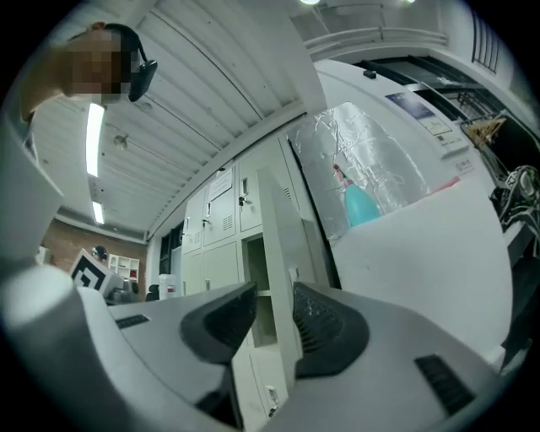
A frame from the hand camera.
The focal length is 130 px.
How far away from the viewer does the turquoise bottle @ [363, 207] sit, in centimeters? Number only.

30.5

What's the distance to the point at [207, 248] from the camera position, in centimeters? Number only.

61.6

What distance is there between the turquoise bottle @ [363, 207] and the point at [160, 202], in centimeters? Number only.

327.6

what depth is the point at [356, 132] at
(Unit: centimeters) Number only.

45.8

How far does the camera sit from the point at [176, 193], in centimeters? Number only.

215.9

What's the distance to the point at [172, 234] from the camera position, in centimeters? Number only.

269.3

